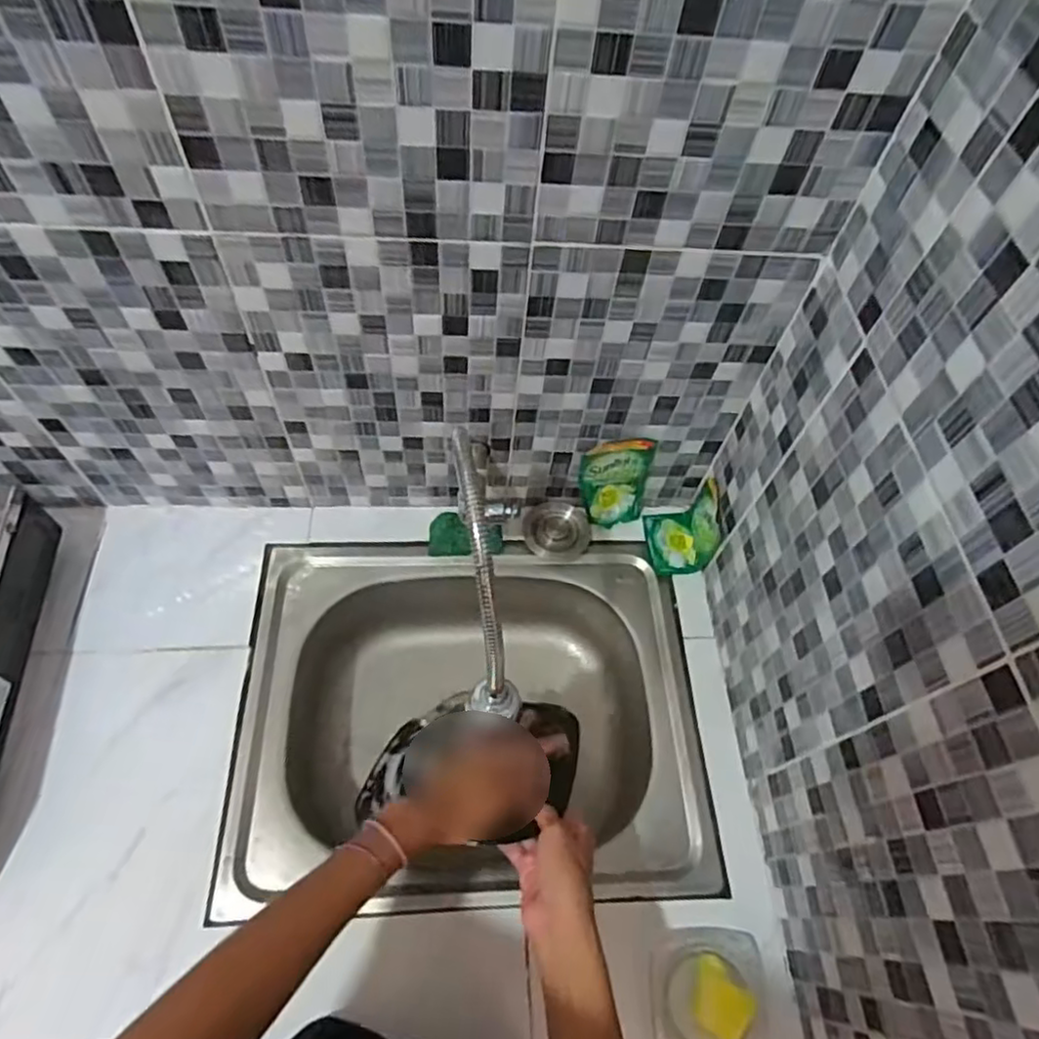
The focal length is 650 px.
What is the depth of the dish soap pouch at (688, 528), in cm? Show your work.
Opposite edges: (704, 482), (703, 569)
Physical size ≈ 10.7 cm
Size in the image = √((704 − 703)² + (569 − 482)²) = 87 px
Distance = focal length × physical size / size in the image = 650 × 10.7 / 87 = 79.9 cm
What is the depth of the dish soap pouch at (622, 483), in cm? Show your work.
Opposite edges: (610, 442), (610, 527)
Physical size ≈ 10.4 cm
Size in the image = 527 − 442 = 85 px
Distance = focal length × physical size / size in the image = 650 × 10.4 / 85 = 79.5 cm
